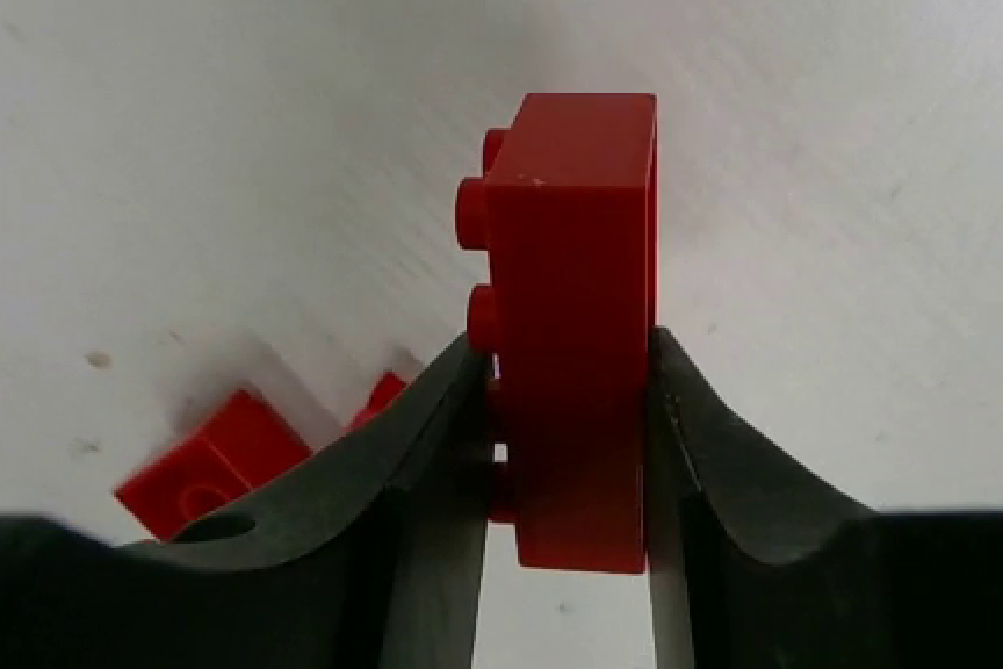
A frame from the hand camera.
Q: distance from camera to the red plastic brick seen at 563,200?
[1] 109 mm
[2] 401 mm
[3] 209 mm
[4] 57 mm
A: [1]
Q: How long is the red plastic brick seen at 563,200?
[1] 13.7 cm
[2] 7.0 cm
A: [2]
